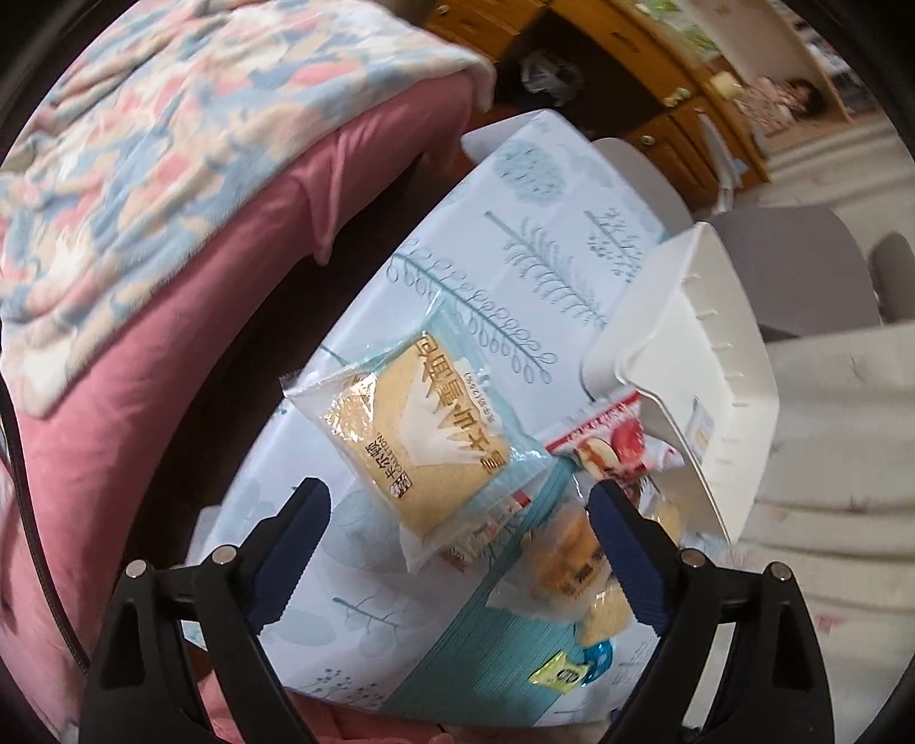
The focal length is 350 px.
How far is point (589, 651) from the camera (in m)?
0.30
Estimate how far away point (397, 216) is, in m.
0.84
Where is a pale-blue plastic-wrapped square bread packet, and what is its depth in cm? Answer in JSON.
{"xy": [417, 416], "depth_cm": 22.7}
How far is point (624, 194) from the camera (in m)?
0.36
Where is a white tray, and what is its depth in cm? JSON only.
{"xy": [681, 339], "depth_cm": 37.7}
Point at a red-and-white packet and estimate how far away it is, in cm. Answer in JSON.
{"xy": [608, 440], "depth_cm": 25.1}
